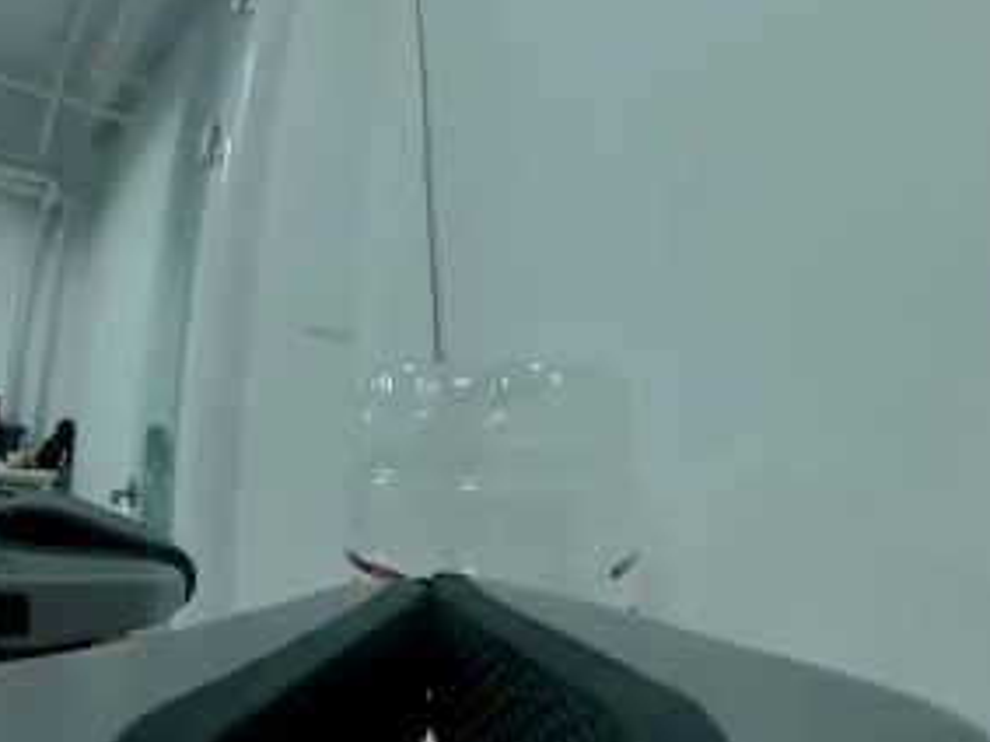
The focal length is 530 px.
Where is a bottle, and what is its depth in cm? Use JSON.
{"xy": [491, 470], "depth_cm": 34.5}
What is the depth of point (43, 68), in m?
2.932
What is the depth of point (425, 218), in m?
0.903
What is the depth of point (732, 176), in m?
0.552
